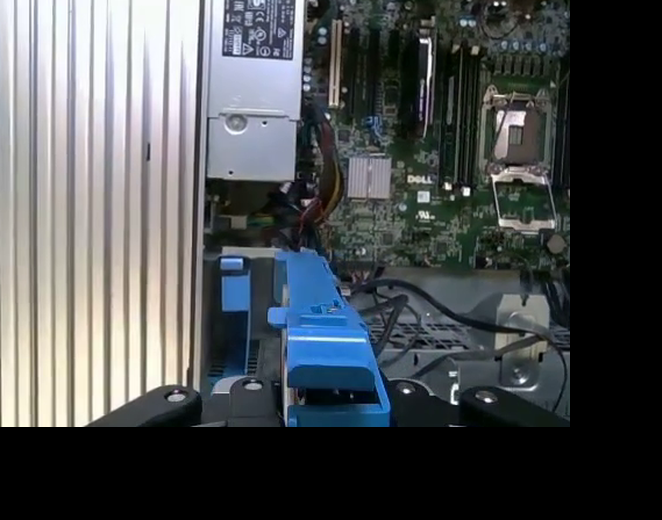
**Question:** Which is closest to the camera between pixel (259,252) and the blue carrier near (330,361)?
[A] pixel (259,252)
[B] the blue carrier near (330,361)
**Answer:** B

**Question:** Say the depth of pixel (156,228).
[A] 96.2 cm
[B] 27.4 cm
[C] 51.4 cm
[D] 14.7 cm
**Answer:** C

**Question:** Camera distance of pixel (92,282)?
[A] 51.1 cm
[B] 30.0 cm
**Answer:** A

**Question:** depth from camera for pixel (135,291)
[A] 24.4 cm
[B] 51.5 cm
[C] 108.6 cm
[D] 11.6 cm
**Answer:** B

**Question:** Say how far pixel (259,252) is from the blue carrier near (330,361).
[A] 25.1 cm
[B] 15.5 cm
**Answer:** A

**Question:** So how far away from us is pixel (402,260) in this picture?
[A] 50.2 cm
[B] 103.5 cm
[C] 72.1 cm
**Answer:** A

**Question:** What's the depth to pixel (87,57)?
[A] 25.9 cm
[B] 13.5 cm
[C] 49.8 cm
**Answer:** C

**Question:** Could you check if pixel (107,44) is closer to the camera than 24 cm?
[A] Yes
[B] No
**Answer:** B

